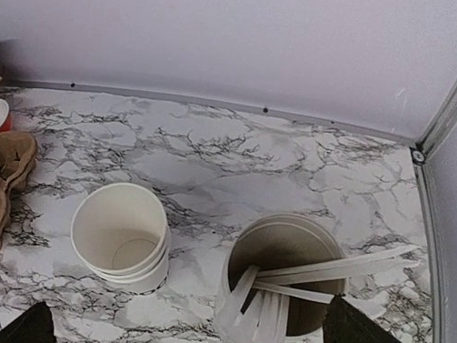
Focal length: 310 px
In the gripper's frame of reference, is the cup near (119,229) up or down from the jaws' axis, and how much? Down 12.2 cm.
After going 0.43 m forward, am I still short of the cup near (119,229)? No.
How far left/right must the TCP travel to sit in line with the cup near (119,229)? Left 7.3 cm.
